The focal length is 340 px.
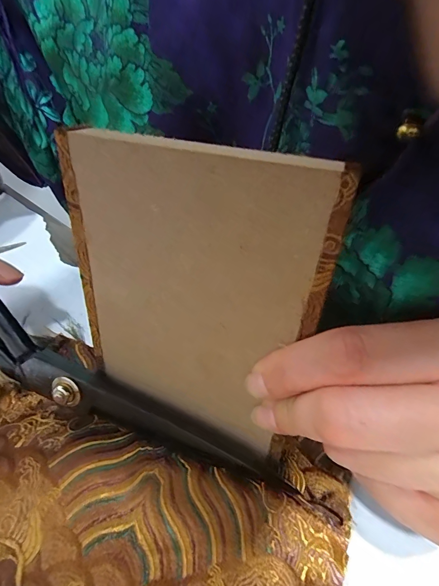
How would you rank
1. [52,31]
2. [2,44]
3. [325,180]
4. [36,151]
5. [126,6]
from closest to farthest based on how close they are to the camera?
1. [325,180]
2. [126,6]
3. [52,31]
4. [2,44]
5. [36,151]

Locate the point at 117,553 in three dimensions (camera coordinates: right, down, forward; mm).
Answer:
(-40, 103, 135)

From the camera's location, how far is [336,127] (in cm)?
15.3

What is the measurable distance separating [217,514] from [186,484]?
0.69 inches

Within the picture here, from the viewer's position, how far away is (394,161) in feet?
0.481

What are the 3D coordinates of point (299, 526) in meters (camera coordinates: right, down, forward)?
(0.033, 0.097, 0.142)

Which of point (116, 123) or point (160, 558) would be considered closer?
point (160, 558)

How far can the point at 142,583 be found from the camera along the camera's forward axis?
0.128m

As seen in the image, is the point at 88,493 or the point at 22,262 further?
the point at 22,262

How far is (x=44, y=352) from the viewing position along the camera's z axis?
17.4 centimetres

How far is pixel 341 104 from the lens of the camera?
0.149 meters

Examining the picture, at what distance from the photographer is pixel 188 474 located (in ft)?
0.505

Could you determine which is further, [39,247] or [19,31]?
[39,247]

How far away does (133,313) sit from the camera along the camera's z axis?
0.140 meters

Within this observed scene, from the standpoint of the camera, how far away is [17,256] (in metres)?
0.314

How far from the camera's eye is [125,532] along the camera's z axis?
0.459ft

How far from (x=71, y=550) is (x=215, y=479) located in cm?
6.2

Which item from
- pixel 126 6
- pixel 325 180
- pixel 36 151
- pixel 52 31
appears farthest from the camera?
pixel 36 151

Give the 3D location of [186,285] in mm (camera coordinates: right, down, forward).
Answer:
(-12, -3, 125)

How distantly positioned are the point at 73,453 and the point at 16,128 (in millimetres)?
265

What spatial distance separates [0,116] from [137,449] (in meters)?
0.278

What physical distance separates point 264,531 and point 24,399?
138mm
